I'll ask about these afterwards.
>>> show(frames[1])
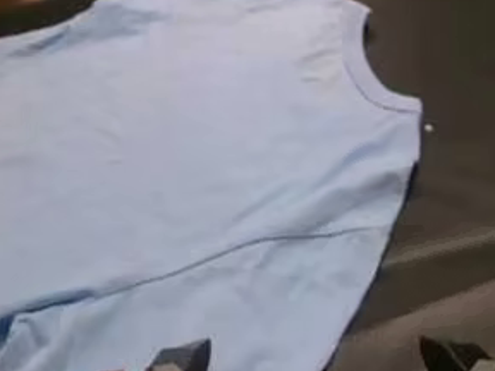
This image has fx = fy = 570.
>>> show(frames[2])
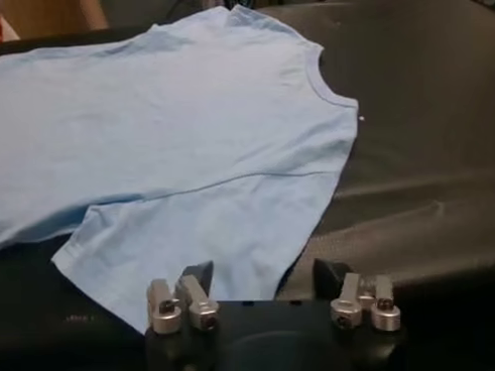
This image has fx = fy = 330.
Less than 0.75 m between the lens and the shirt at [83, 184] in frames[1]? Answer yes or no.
yes

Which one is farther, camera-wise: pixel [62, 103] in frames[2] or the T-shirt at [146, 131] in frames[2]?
pixel [62, 103] in frames[2]

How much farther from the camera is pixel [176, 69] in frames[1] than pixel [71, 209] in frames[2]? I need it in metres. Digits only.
0.206

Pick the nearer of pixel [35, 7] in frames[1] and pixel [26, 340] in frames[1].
pixel [26, 340] in frames[1]

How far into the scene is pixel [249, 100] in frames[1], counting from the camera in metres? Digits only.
0.434

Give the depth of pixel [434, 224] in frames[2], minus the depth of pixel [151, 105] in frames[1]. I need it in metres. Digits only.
-0.202

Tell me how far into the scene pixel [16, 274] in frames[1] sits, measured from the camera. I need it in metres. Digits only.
0.340

